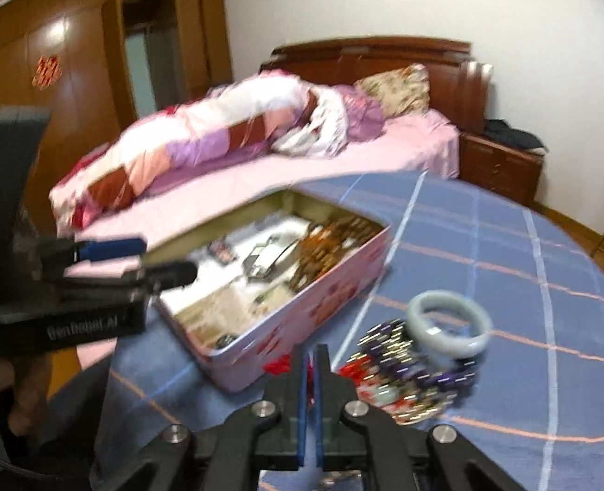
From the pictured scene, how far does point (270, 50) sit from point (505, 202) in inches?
111.30

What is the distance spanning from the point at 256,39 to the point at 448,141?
7.532 ft

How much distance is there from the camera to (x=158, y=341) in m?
0.206

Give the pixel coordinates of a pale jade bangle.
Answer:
[449,326]

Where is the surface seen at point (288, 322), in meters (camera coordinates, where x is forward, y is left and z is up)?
(0.183, 0.009, -0.051)

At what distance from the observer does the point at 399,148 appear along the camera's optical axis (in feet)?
3.637

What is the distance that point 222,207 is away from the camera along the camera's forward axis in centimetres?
73.2

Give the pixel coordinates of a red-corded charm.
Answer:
(279, 366)

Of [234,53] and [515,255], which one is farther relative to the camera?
[234,53]

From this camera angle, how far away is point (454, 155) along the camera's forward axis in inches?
53.61

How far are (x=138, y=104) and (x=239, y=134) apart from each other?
280.9cm

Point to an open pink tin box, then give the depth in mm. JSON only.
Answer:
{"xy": [315, 315], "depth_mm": 206}

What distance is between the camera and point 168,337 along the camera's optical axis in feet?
0.687

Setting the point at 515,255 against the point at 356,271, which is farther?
the point at 515,255

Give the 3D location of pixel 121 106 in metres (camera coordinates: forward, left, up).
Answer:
(1.958, 1.598, 1.307)

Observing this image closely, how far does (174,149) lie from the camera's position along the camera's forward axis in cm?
85.7

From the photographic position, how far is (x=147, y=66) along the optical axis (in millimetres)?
2565

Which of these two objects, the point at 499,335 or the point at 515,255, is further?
the point at 515,255

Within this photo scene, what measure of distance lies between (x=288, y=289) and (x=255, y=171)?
75.6cm

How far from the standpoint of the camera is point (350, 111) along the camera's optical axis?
3.754ft
